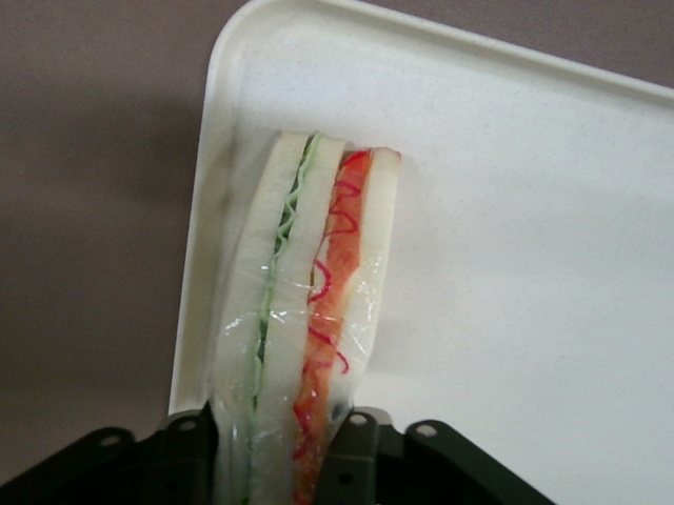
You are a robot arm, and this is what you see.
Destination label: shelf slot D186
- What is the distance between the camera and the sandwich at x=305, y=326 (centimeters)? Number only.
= 12.0
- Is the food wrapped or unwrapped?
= Wrapped in clear plastic
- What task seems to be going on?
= A gripper is picking up or placing a wrapped sandwich on a tray.
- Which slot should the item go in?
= The item should go in slot D186.
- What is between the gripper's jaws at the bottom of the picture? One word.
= Sandwich
